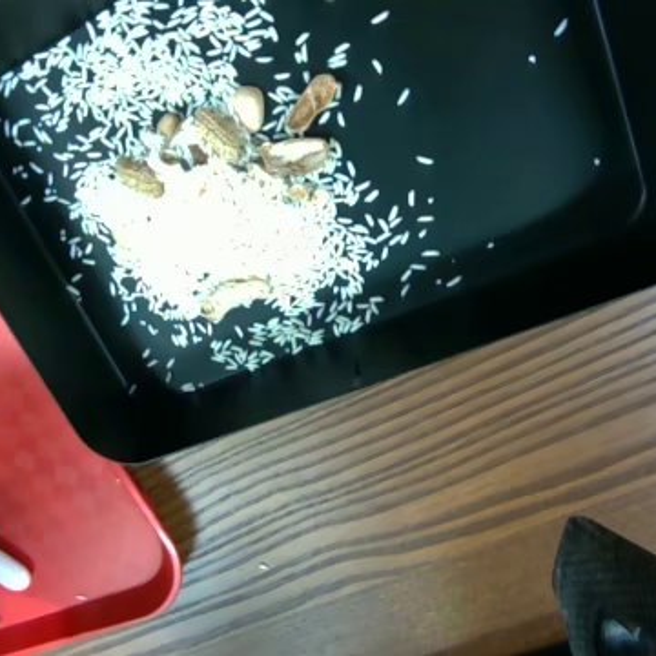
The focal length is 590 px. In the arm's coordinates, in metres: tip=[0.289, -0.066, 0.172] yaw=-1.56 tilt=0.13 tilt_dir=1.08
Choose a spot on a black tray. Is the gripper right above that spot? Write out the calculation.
Black tray: pixel (605, 110)
Going straight down, the gripper lands at: (321, 261)
Offset right in the image: about 0.107 m
Offset up in the image: about 0.064 m
Image right, in the arm's axes = (cos(yaw), sin(yaw)) = (cos(-1.56), sin(-1.56)) = (0.011, -1.000)
Image up, in the arm's axes = (-sin(yaw), cos(yaw)) = (1.000, 0.011)
Move = offset right * image right + offset up * image up = 0.107 * (0.011, -1.000) + 0.064 * (1.000, 0.011) = (0.065, -0.106) m
Target = tip + move = (0.289, -0.066) + (0.065, -0.106) = (0.354, -0.172) m
Length of the move = sqrt(0.065^2 + (-0.106)^2) = 0.124 m
Lined up (within 0.02 m)? 0.124 >= 0.02, so no
